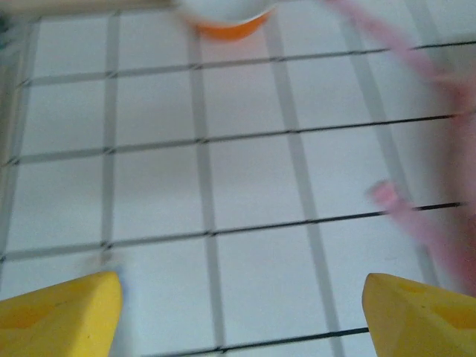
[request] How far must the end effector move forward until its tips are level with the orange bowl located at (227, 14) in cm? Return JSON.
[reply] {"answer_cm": 33.0}
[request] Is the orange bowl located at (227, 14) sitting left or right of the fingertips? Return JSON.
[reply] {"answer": "left"}
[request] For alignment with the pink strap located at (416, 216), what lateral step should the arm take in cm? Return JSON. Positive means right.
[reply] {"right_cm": 17.7}
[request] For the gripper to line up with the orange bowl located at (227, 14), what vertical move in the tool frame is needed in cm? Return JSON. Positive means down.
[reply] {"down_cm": -9.4}
